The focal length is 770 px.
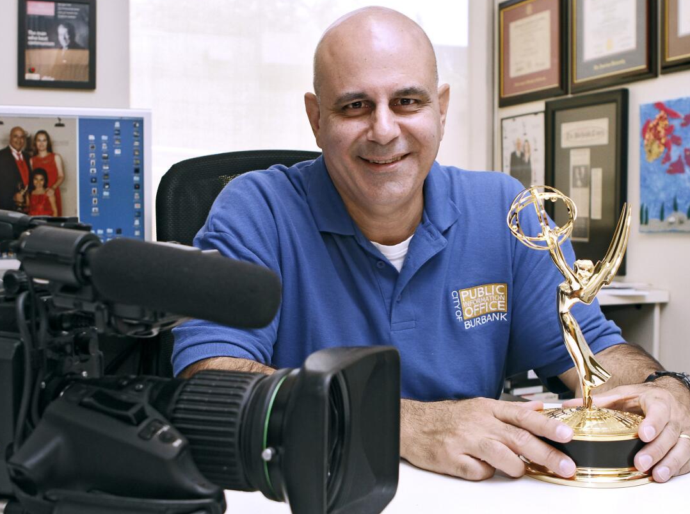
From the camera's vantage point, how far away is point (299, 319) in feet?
3.81

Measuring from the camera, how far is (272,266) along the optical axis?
1.14m

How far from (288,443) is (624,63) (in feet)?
7.13

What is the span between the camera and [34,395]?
565 millimetres

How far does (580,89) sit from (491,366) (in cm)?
163

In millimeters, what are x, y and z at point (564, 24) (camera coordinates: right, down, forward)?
(751, -795, 2628)

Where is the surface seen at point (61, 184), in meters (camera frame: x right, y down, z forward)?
(-0.60, -0.15, 1.62)

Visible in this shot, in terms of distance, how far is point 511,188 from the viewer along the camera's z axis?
133 centimetres

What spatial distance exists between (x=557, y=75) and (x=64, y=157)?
5.68 feet

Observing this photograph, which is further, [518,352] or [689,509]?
[518,352]

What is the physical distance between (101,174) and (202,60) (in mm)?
1193

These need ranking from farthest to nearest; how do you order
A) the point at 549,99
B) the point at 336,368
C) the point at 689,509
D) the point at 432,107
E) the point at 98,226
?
the point at 549,99 > the point at 98,226 > the point at 432,107 > the point at 689,509 > the point at 336,368

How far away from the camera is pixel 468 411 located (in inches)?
33.3

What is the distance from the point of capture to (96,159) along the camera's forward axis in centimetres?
165

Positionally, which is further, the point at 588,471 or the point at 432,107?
the point at 432,107

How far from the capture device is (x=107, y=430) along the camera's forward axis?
526mm

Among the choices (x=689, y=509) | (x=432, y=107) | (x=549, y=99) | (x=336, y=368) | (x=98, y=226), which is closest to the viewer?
(x=336, y=368)

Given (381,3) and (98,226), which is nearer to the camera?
(98,226)

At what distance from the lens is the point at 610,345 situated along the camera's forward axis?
1137 millimetres

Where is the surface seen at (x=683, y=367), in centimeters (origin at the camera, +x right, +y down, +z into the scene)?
(96, 31, 216)

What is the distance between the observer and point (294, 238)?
1175 mm

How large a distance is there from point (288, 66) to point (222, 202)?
1.74m

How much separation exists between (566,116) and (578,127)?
82 mm
